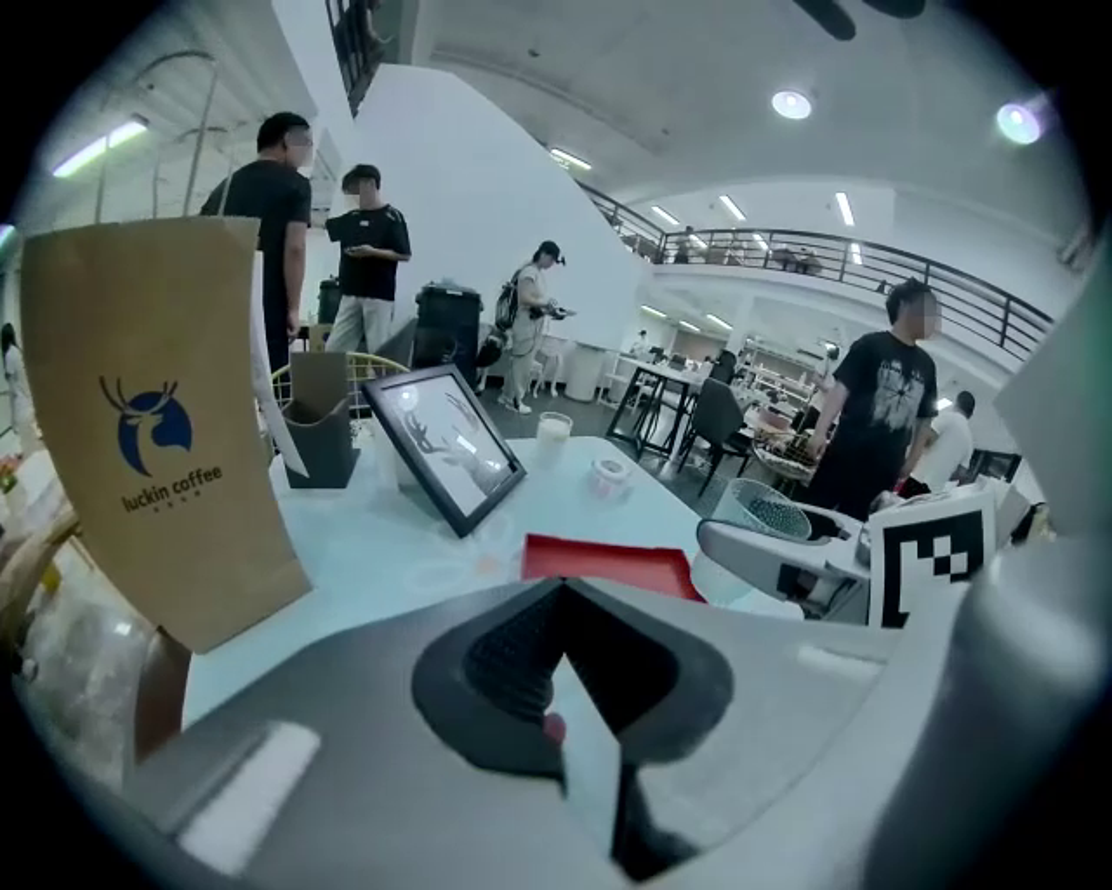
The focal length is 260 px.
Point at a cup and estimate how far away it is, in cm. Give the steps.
Location: (553, 431)
Endpoints: (547, 464), (557, 413)
Apparent span = √((557 - 547)² + (464 - 413)²) = 52 px
True span ≈ 8.5 cm
Distance from the camera = focal length × true span / apparent span = 260 × 8.5 / 52 = 42.5 cm
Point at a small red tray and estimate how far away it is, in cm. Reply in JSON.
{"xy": [657, 571], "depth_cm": 27.5}
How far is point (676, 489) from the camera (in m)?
1.815
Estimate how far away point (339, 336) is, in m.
1.313
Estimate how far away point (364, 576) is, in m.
0.193
